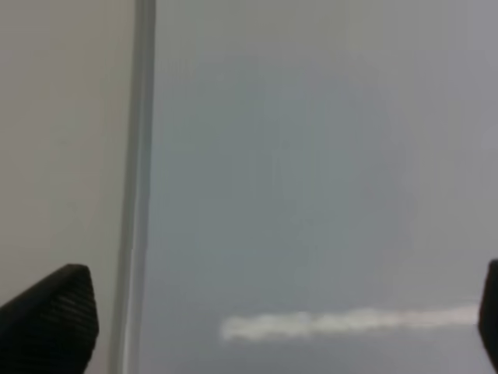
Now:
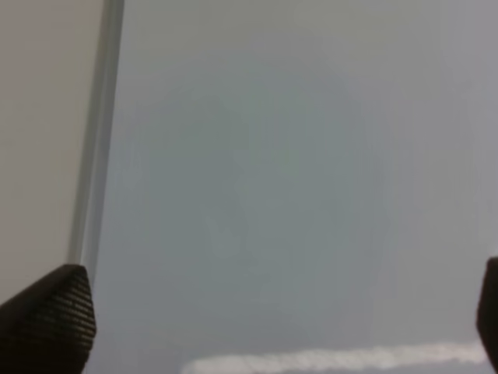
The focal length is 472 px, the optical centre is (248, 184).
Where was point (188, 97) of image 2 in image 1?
[219, 91]
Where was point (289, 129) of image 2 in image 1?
[317, 116]
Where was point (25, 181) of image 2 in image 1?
[78, 182]
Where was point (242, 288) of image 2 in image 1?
[280, 272]
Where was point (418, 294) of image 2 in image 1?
[446, 270]
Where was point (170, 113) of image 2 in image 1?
[203, 108]
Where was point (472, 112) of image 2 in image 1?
out of view
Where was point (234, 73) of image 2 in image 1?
[262, 63]
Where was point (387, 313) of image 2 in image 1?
[416, 290]
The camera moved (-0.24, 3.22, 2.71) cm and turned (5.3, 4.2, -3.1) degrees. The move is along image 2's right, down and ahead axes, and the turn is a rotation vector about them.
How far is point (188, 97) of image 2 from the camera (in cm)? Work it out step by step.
Same point in image 1: (219, 91)
Lens distortion: small
Without the rotation = (219, 91) rotated by (-5.3, -4.2, 3.1) degrees = (189, 133)
Shift in y = 133 - 97 = 36 px
Pixels from centre = 133 - 184 = -51 px
Depth = (focal length * move down - pixels from centre * move ahead) / shift = (472 * 3.22 - (-51) * 2.71) / 36 = (1519.84 - (-138.21)) / 36 = 1658.05 / 36 = 46.1 cm
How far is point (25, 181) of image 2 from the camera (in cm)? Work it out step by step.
Same point in image 1: (78, 182)
Lens distortion: small
Without the rotation = (78, 182) rotated by (-5.3, -4.2, 3.1) degrees = (36, 216)
Shift in y = 216 - 181 = 35 px
Pixels from centre = 216 - 184 = 32 px
Depth = (focal length * move down - pixels from centre * move ahead) / shift = (472 * 3.22 - 32 * 2.71) / 35 = (1519.84 - 86.72) / 35 = 1433.12 / 35 = 40.9 cm
